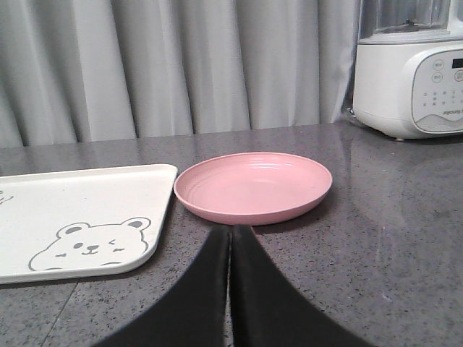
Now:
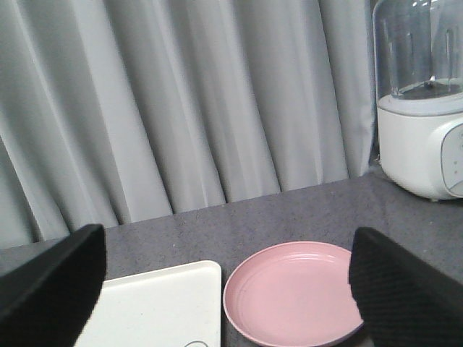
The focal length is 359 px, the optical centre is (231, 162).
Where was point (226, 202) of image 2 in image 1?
[194, 133]
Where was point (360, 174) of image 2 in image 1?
[331, 121]
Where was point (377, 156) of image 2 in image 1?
[350, 105]
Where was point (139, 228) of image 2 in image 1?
[98, 145]
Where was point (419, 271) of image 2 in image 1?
on the gripper
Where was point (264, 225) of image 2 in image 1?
[228, 149]
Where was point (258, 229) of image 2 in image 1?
[222, 151]
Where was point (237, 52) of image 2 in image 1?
out of view
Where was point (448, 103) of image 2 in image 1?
[426, 35]
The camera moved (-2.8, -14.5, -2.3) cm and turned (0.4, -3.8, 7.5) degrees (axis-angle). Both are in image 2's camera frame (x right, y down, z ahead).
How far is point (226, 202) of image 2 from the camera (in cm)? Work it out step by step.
Match in image 1: (194, 133)
Lens distortion: small
With the camera's turn undone = (194, 133) rotated by (-0.4, 3.8, -7.5) degrees = (215, 139)
Shift in y = 139 - 202 = -63 px
Pixels from centre = 139 - 162 = -23 px
Depth = (focal length * move down - pixels from centre * move ahead) / shift = (359 * (-14.5) - (-23) * (-2.3)) / (-63) = (-5205.5 - 52.9) / (-63) = -5258.4 / (-63) = 83.5 cm
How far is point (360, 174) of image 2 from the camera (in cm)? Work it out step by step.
Match in image 1: (331, 121)
Lens distortion: small
With the camera's turn undone = (331, 121) rotated by (-0.4, 3.8, -7.5) degrees = (351, 108)
Shift in y = 108 - 174 = -66 px
Pixels from centre = 108 - 162 = -54 px
Depth = (focal length * move down - pixels from centre * move ahead) / shift = (359 * (-14.5) - (-54) * (-2.3)) / (-66) = (-5205.5 - 124.2) / (-66) = -5329.7 / (-66) = 80.8 cm
